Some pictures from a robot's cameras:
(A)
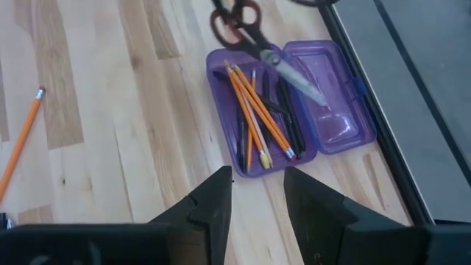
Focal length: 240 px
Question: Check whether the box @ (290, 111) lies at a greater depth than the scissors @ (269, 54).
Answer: Yes.

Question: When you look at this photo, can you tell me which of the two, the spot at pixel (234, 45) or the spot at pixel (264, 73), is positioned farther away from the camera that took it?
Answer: spot at pixel (264, 73)

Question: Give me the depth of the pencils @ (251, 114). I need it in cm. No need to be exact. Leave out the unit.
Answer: 39

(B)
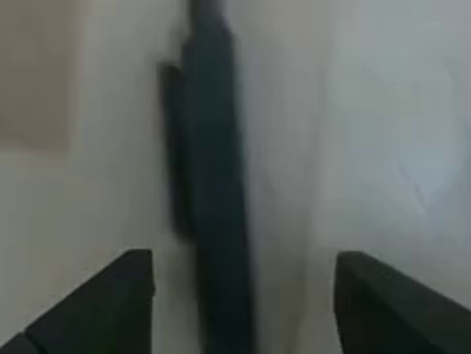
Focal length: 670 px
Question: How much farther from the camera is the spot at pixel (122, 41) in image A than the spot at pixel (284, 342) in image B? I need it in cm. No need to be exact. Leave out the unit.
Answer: 29

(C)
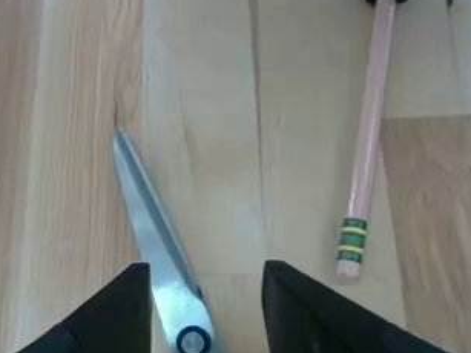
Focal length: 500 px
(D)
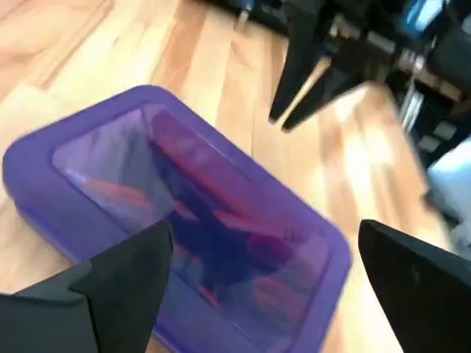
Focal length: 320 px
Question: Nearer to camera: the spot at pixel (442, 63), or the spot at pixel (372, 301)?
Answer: spot at pixel (442, 63)

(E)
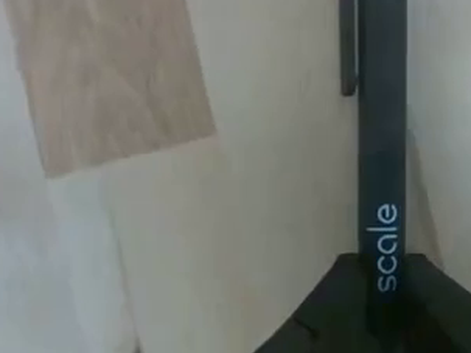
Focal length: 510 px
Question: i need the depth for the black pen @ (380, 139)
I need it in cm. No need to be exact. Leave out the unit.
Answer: 9

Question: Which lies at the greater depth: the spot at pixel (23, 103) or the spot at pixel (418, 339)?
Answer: spot at pixel (23, 103)

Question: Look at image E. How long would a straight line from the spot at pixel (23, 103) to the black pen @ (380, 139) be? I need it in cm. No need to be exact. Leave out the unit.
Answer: 8

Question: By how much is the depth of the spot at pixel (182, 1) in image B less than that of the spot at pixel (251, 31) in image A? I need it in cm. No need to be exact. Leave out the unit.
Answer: 19

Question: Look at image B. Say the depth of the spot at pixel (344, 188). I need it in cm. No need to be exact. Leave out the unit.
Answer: 12

